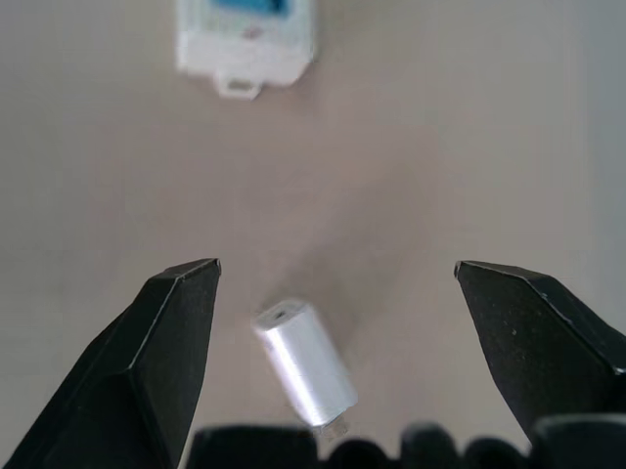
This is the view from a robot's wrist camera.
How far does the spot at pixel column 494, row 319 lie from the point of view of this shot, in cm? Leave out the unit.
8.6

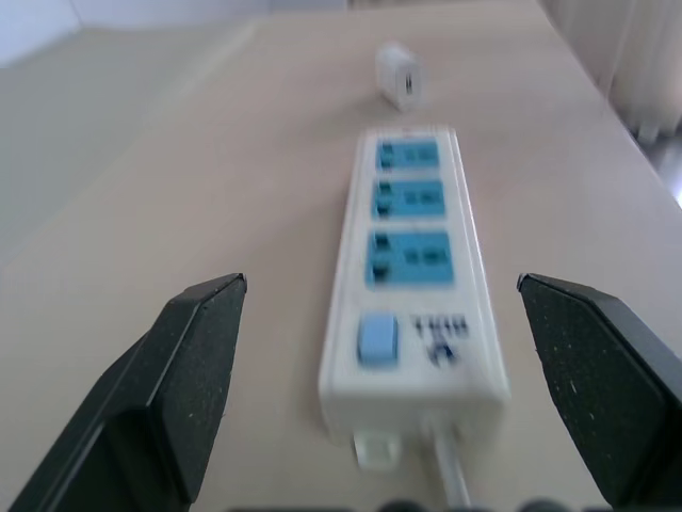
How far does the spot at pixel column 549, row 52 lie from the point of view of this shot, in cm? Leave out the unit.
37.7

